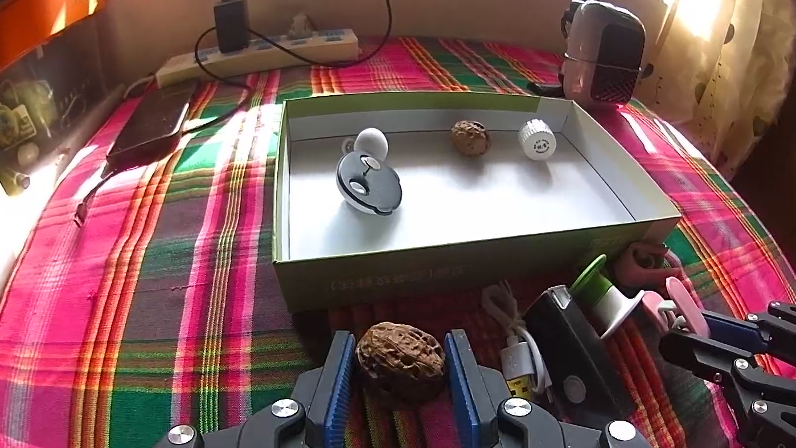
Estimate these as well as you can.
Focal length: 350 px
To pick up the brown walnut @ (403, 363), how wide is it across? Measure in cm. Approx. 2.7 cm.
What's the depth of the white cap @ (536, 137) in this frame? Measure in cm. Approx. 23.4 cm.
